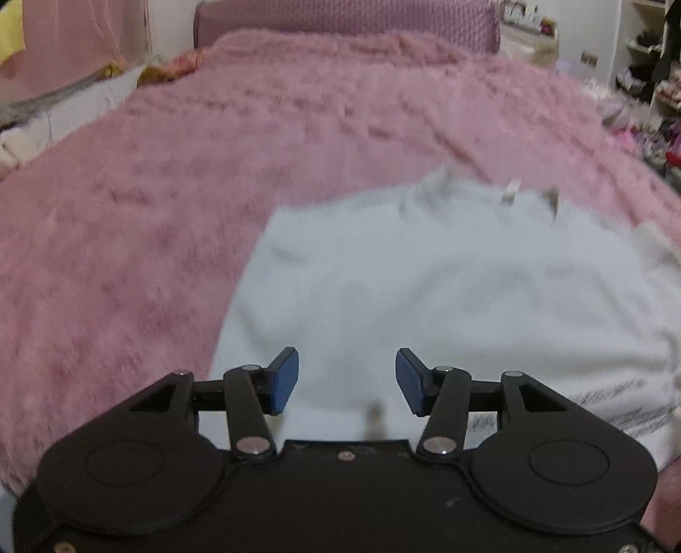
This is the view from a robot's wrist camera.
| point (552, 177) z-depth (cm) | 43.0 |
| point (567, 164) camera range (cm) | 47.1 |
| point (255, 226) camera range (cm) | 33.1 |
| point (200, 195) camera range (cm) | 37.4 |
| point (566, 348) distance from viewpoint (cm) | 20.5 |
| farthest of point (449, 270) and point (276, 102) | point (276, 102) |
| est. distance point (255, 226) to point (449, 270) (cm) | 20.1 |
